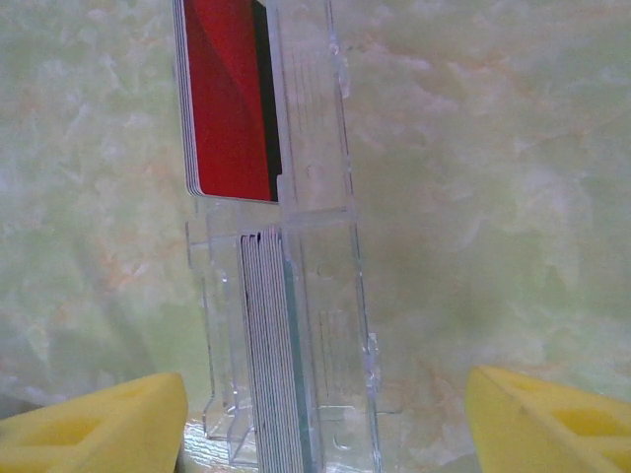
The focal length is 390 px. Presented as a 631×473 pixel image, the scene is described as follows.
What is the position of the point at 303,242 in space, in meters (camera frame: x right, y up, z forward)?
(-0.008, -0.003, 0.214)

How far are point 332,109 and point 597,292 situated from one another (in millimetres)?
161

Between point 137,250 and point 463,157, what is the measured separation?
0.199 m

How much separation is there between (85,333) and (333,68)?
0.227m

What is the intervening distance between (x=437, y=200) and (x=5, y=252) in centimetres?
28.9

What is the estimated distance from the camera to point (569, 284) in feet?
0.599

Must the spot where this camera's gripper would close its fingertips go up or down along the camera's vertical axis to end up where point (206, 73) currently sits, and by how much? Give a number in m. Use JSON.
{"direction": "up", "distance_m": 0.094}

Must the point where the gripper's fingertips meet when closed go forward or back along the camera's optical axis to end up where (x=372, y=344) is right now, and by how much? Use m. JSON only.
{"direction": "forward", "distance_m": 0.111}

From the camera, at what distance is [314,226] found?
0.213 metres

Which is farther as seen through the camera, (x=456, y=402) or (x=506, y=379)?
(x=456, y=402)

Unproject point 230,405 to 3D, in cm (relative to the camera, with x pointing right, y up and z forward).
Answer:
(-5.1, -9.8, 22.3)

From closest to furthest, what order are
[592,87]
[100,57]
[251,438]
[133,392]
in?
[133,392], [592,87], [251,438], [100,57]

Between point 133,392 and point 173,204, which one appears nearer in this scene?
point 133,392

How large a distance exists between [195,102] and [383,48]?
12.5cm

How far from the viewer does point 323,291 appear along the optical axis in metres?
0.211

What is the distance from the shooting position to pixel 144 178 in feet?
0.786

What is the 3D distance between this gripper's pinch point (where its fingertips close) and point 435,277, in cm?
12.1

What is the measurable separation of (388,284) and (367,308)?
0.058 ft

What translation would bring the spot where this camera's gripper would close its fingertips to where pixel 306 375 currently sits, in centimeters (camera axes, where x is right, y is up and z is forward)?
(-0.8, -4.0, 12.0)

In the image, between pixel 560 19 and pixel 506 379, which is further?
pixel 560 19

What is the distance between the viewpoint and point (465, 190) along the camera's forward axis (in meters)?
0.195

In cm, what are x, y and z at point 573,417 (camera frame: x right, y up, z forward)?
(4.8, -3.4, 7.1)

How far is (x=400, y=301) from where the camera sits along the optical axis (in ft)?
0.660

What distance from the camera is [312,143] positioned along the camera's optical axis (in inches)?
8.44

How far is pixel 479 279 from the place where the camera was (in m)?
0.192

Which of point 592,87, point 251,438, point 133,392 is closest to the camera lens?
point 133,392

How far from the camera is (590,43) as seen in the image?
0.183 metres
